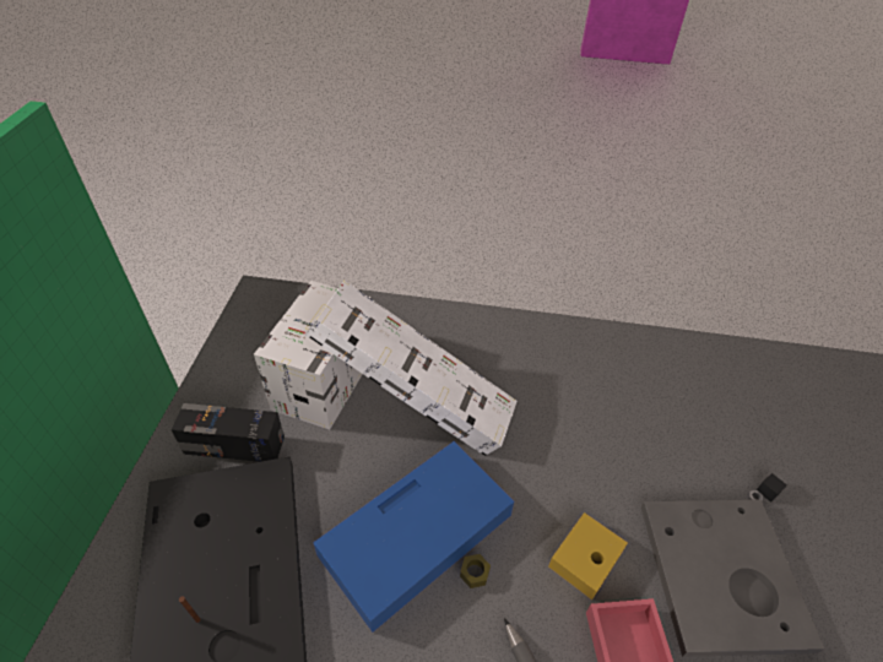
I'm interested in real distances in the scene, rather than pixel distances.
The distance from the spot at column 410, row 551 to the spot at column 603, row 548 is 18.5 cm.
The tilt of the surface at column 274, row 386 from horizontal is 90 degrees.
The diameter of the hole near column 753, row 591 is 4.4 cm.
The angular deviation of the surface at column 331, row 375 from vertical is 0 degrees.
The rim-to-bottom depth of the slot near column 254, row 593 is 0.5 cm.
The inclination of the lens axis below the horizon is 47 degrees.
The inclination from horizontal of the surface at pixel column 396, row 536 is 0 degrees.
